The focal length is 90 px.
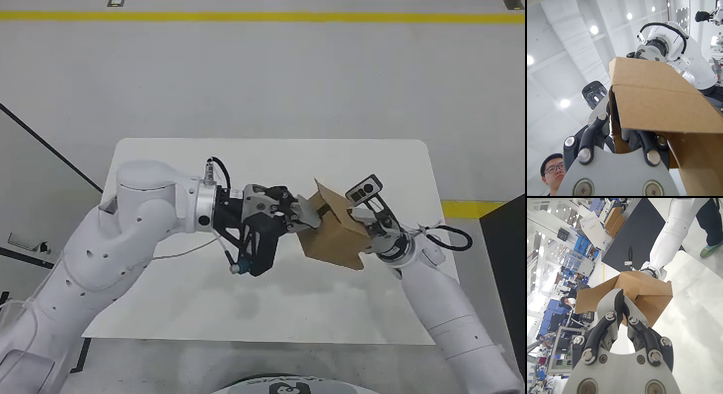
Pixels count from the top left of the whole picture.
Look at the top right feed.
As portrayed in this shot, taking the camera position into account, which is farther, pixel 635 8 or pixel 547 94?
pixel 635 8

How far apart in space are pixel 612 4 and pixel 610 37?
1458 mm

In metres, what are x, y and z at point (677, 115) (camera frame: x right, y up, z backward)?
(0.043, -0.015, -0.078)

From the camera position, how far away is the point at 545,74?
2.49 metres

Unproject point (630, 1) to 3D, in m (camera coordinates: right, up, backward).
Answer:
(0.267, 4.473, -3.801)

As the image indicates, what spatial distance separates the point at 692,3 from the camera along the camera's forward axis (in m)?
4.31

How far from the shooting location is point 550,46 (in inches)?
95.54

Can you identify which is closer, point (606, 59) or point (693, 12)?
point (606, 59)

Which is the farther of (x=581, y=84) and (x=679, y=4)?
(x=679, y=4)

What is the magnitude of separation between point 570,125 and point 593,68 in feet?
7.70

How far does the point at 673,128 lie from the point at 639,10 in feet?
19.81

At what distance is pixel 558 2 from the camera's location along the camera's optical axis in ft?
7.26

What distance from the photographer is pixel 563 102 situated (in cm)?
298.5

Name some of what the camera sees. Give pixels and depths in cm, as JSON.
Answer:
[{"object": "carton", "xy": [664, 103], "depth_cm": 8.6}]

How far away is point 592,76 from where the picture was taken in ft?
11.01

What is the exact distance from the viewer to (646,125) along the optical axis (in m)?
0.07

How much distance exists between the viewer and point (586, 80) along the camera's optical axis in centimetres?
324.3

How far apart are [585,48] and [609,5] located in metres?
2.23
